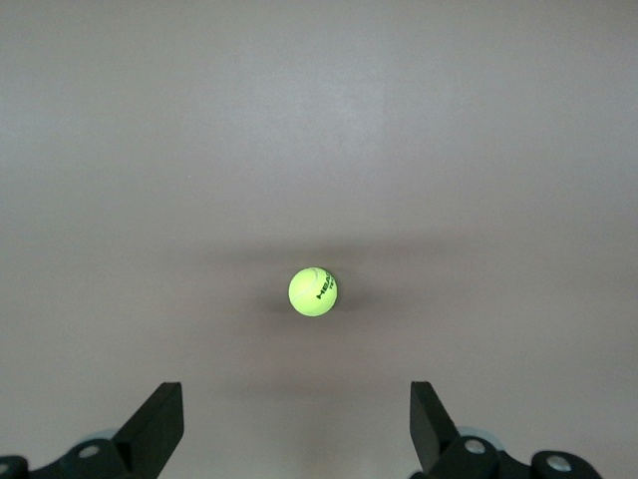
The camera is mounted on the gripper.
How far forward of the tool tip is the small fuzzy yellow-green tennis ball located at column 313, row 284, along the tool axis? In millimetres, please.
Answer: The gripper's remaining advance to be level with the small fuzzy yellow-green tennis ball located at column 313, row 284 is 317 mm.
